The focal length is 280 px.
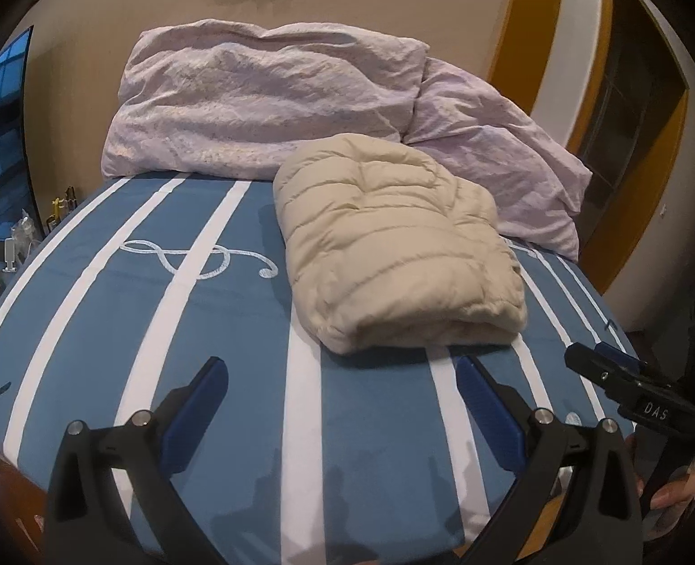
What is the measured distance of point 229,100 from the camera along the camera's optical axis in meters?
0.396

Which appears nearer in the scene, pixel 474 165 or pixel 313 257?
pixel 313 257

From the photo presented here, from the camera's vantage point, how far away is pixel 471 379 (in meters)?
0.097

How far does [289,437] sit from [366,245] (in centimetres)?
16.5

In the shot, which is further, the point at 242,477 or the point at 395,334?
the point at 395,334

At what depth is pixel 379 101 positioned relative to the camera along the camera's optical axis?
17.07 inches

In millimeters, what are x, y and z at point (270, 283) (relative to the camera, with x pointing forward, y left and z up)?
(284, 80, -1)

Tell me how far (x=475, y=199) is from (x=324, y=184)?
22.3cm

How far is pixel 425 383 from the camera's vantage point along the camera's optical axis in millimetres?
235

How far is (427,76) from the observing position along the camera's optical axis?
460 mm

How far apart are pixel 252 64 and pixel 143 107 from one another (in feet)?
0.754

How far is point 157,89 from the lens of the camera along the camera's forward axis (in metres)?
0.343

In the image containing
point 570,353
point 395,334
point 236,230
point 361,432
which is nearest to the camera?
point 570,353

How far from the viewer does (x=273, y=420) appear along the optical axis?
0.180 metres

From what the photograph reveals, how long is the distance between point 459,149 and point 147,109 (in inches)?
24.70

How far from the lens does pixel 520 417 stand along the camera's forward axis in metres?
0.067

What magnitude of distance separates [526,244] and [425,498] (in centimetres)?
62.5

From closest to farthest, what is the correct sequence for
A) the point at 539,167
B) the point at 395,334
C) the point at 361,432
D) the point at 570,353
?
the point at 570,353 → the point at 361,432 → the point at 395,334 → the point at 539,167

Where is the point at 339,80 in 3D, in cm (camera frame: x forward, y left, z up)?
(40.3, 1.3, 36.4)

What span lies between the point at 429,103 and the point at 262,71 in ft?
1.081

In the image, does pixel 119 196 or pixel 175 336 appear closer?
pixel 175 336

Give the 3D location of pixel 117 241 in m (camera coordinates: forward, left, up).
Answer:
(0.267, 0.300, 0.053)

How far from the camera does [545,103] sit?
512mm
